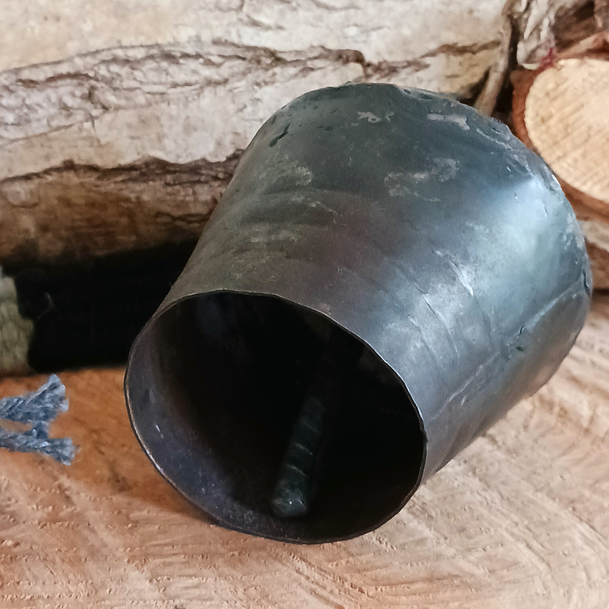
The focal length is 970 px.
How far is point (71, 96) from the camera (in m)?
0.255
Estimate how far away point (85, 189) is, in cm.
27.0
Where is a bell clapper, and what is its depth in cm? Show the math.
Position in the image: (315, 426)
Edges: (284, 516), (346, 333)
Size in the image = √((346 - 284)² + (516 - 333)²) = 193 px
True size ≈ 4.4 cm
Distance from the camera = focal length × true size / size in the image = 970 × 4.4 / 193 = 22.1 cm
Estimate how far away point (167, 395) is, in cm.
21.9
